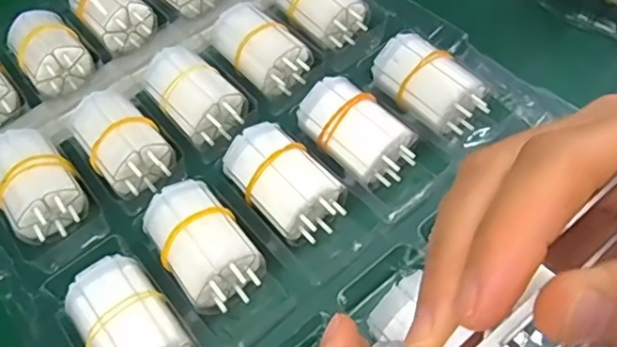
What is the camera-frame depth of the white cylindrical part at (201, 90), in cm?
35.3
